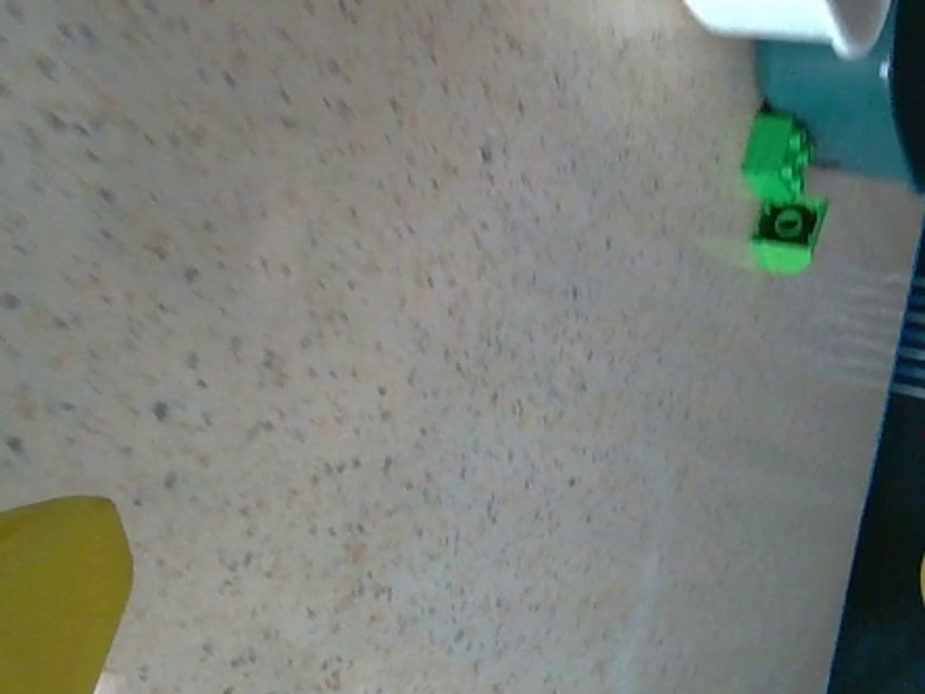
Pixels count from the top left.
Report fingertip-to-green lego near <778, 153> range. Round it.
0.33 metres.
